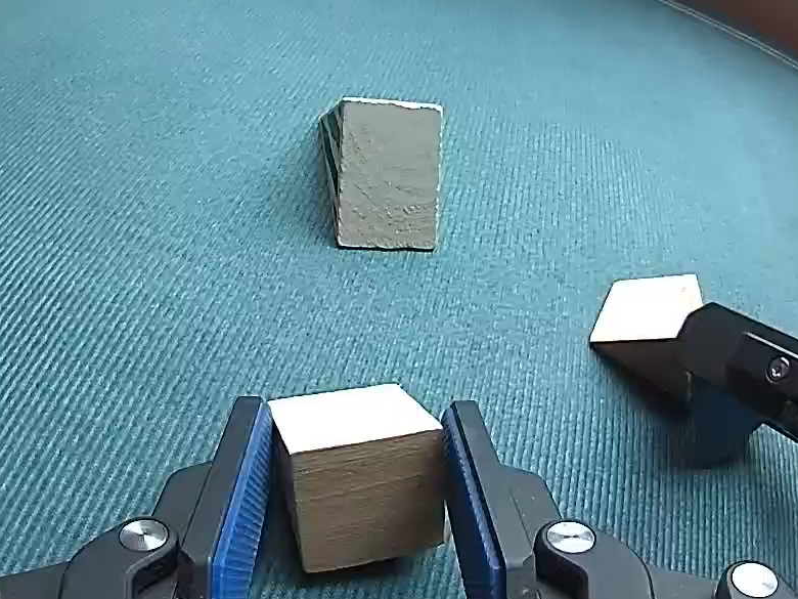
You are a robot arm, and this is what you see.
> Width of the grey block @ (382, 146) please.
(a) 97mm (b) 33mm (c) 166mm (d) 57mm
(b) 33mm
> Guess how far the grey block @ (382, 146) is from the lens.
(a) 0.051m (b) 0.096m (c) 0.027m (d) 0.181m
(d) 0.181m
